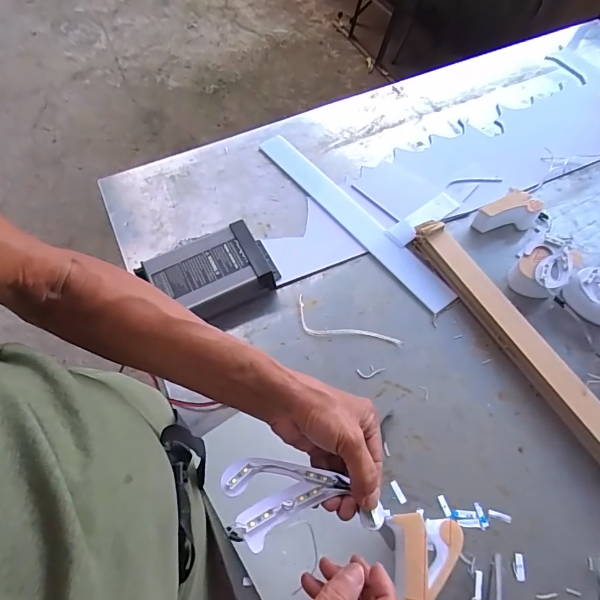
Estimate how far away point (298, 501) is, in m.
0.332
